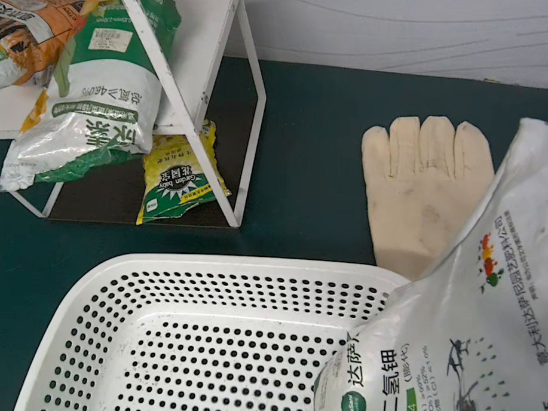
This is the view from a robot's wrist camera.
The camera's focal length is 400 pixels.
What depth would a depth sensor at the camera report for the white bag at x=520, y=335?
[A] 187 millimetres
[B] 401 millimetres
A
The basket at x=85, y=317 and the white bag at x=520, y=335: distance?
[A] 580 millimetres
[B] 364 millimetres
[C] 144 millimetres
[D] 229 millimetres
B
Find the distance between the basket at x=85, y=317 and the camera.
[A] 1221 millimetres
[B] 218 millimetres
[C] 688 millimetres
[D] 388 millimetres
D
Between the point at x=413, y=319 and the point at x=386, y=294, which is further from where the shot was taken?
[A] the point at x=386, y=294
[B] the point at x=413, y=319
A
